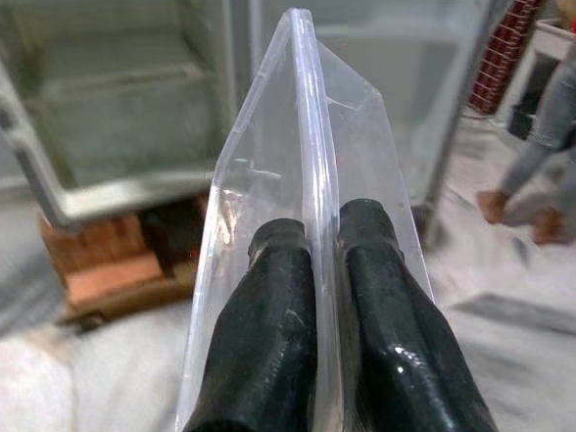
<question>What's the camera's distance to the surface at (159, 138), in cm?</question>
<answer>About 87.4cm</answer>
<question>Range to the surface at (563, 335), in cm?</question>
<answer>About 91.7cm</answer>
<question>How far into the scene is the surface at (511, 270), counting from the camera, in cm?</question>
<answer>About 104.9cm</answer>
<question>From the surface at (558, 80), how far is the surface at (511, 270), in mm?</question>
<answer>About 492mm</answer>
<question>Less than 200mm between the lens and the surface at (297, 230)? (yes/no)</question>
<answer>Yes</answer>
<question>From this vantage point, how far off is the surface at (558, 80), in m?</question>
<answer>About 0.968m</answer>
